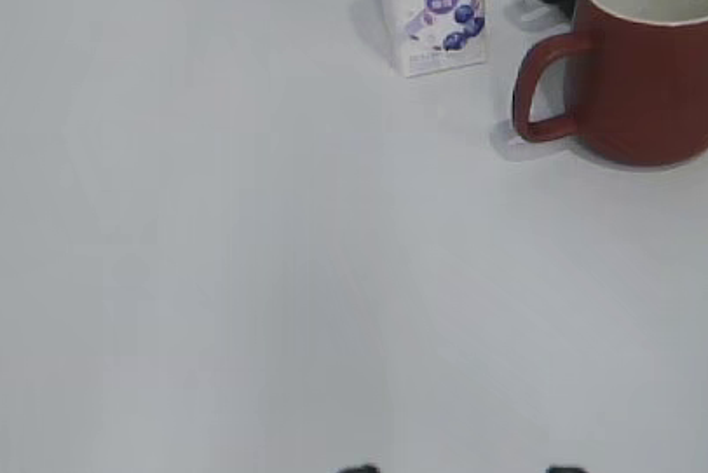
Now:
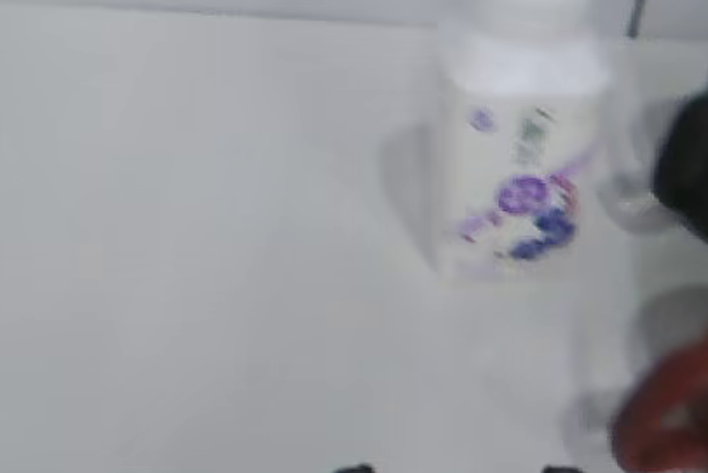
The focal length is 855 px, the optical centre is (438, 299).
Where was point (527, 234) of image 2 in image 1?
[451, 29]
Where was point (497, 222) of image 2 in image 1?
[430, 21]
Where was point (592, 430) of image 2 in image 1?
[510, 137]
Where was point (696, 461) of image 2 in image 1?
[569, 131]
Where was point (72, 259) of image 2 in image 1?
[154, 101]
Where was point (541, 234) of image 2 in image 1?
[460, 27]
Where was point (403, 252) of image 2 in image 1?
[374, 65]
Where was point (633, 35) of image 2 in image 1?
out of view
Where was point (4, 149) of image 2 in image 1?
[90, 49]
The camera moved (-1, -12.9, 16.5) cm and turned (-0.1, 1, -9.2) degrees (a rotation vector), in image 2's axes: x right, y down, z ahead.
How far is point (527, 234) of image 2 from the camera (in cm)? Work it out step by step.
In image 1: (451, 29)
Lens distortion: small
With the camera's turn undone = (451, 29) rotated by (0.1, -1, 9.2) degrees = (479, 32)
Parallax in y = 32 - 234 = -202 px
Pixels from centre = 32 - 299 = -267 px
Depth = (focal length * move down - pixels from centre * move ahead) / parallax = (855 * (-12.9) - (-267) * 16.5) / (-202) = (-11029.5 - (-4405.5)) / (-202) = -6624 / (-202) = 32.8 cm
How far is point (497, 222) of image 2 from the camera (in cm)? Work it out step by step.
In image 1: (430, 21)
Lens distortion: small
With the camera's turn undone = (430, 21) rotated by (0.1, -1, 9.2) degrees = (460, 20)
Parallax in y = 20 - 222 = -202 px
Pixels from centre = 20 - 299 = -279 px
Depth = (focal length * move down - pixels from centre * move ahead) / parallax = (855 * (-12.9) - (-279) * 16.5) / (-202) = (-11029.5 - (-4603.5)) / (-202) = -6426 / (-202) = 31.8 cm
